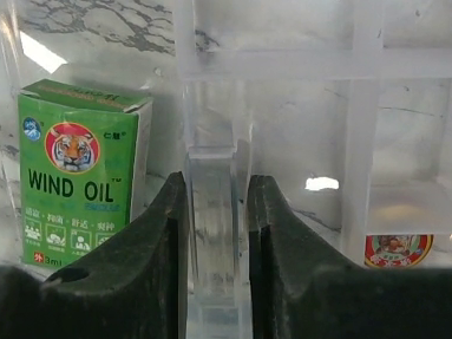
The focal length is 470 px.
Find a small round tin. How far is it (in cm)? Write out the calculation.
Position in the image: (387, 252)
Edges: (366, 251), (428, 251)
Span in pixels = 428 - 366 = 62 px
Physical span ≈ 2.1 cm
Depth = focal length × physical span / span in pixels = 470 × 2.1 / 62 = 15.9 cm
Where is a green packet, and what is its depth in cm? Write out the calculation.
Position in the image: (83, 137)
Edges: (20, 170), (143, 182)
Span in pixels = √((143 - 20)² + (182 - 170)²) = 124 px
Physical span ≈ 3.4 cm
Depth = focal length × physical span / span in pixels = 470 × 3.4 / 124 = 12.9 cm
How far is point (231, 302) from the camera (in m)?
0.16
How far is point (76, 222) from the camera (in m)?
0.13
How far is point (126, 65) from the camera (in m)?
0.14
